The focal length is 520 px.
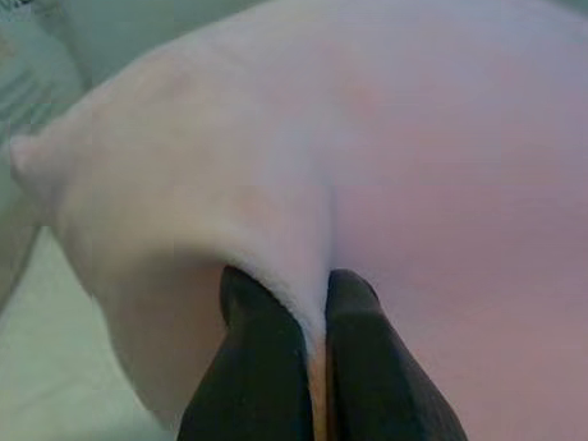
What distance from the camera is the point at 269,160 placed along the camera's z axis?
107mm

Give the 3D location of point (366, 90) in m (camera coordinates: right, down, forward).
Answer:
(0.018, -0.033, 0.137)

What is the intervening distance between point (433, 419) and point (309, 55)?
0.347 feet

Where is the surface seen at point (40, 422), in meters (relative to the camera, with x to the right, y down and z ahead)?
(-0.188, 0.150, 0.371)

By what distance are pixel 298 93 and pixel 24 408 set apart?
36.5cm

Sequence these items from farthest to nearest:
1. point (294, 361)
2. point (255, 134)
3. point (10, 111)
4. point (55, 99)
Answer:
point (55, 99) → point (10, 111) → point (255, 134) → point (294, 361)

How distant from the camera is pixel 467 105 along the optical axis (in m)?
0.139

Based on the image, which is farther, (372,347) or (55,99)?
(55,99)

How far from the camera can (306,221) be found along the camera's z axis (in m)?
0.094

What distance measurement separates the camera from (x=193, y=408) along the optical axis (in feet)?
0.206

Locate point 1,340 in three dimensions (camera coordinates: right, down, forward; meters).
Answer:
(-0.261, 0.107, 0.447)

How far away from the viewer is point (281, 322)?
0.073m

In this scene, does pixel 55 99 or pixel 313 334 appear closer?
pixel 313 334

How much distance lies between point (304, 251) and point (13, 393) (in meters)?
0.399

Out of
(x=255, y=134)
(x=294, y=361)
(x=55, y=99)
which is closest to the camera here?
(x=294, y=361)

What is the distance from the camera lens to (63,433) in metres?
0.364

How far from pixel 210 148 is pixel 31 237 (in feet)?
1.755

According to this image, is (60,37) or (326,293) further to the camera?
(60,37)

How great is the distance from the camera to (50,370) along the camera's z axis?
422mm

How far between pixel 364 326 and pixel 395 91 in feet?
0.265

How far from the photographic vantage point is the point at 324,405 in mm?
70

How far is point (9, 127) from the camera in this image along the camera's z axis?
57.8 centimetres

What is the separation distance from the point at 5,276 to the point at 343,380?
1.734 ft
